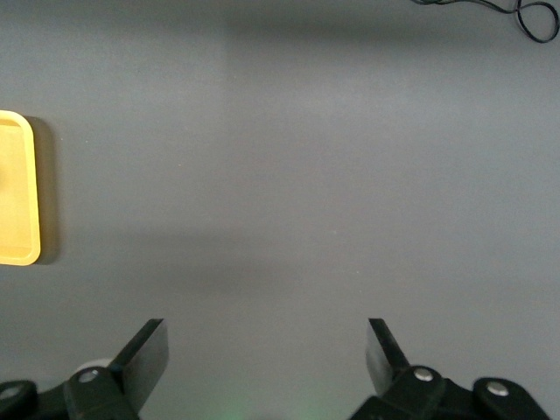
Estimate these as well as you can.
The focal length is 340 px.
How much farther the tray near (17, 187) is than the point at (129, 346) from the camera: 18.2 inches.
How much farther the point at (90, 343) is than the point at (128, 111) from the camera: 3.7 inches.
The point at (420, 215) is at a depth of 23.1 inches.
Along the camera's viewing axis, the point at (471, 259) is 23.7 inches out.
